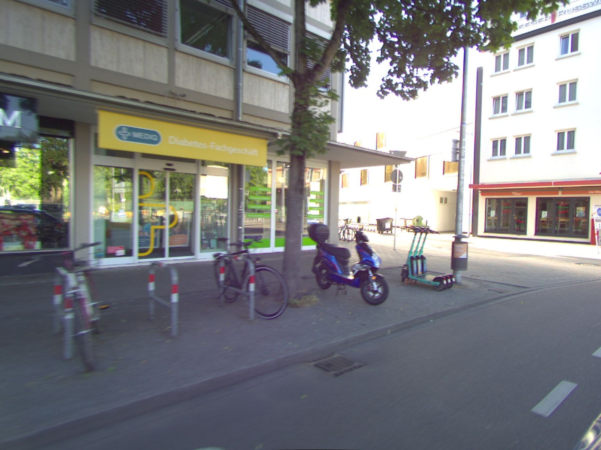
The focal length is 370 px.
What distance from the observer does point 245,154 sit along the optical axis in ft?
28.0

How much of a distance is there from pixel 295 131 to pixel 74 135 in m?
5.11

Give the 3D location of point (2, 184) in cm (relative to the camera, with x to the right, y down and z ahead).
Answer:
(-618, -81, 805)

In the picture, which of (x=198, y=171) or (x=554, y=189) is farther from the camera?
(x=554, y=189)

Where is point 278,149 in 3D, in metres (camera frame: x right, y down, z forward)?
(-0.34, -1.11, 5.69)

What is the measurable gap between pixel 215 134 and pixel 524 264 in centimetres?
921

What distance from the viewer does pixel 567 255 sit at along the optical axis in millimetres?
13989

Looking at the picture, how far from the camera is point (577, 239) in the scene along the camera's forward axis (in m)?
21.3

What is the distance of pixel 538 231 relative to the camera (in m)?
22.9

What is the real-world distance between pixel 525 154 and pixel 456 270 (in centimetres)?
1950

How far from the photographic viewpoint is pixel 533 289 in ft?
24.0

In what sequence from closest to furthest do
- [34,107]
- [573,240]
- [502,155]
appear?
[34,107], [573,240], [502,155]

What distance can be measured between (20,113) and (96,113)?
110cm

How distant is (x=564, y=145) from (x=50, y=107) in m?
25.8

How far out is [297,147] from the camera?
17.6 ft

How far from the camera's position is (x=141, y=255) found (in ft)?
29.6

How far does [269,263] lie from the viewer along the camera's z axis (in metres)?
5.13

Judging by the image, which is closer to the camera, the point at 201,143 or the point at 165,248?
the point at 201,143

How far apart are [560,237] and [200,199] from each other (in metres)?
22.2

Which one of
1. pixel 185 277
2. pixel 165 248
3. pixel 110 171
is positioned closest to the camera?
pixel 185 277

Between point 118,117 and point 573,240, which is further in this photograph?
point 573,240

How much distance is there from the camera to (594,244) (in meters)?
19.1

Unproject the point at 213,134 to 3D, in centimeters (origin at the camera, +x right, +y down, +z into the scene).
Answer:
(-185, -187, 803)
